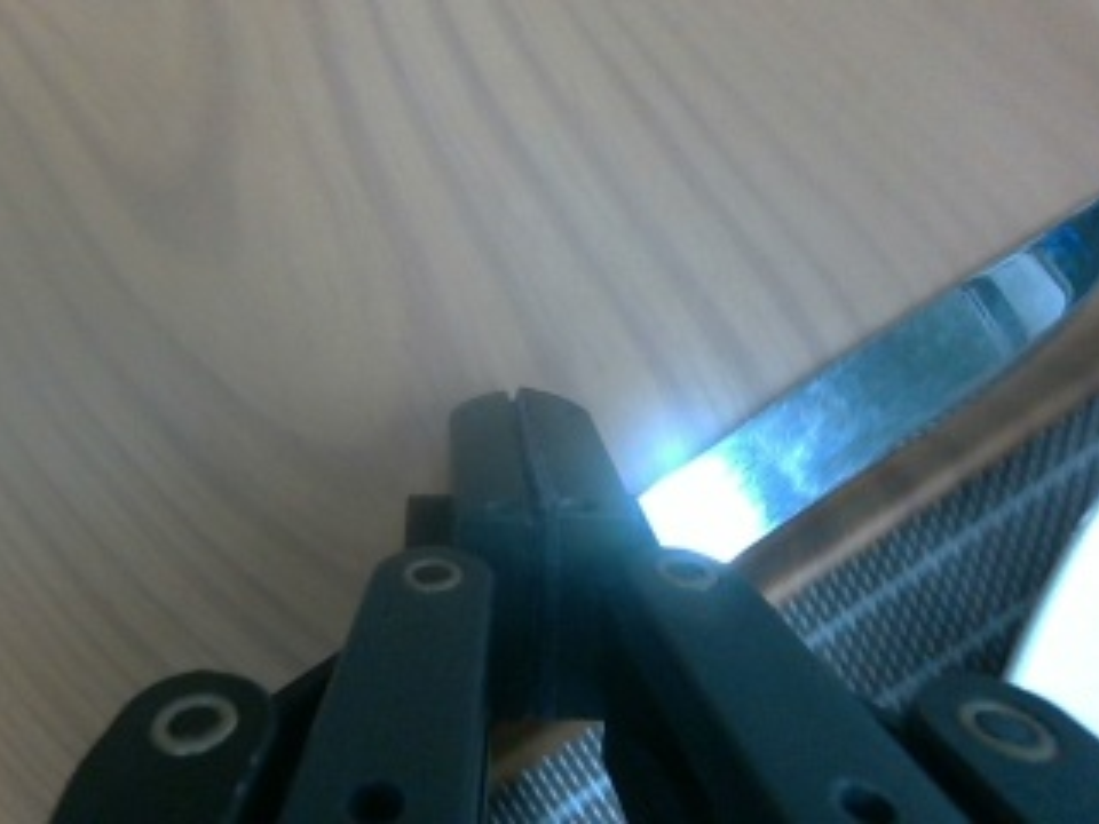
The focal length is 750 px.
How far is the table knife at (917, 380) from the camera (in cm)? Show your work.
Actual size ~ 1.4 cm
Opposite edges: (884, 331), (939, 413)
Size in the image = sqrt((939 - 884)**2 + (413 - 331)**2) = 99 px
Distance = focal length * actual size / size in the image = 750 * 1.4 / 99 = 10.6 cm
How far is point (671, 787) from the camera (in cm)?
6.0
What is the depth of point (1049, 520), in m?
0.105
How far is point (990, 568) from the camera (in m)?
0.106
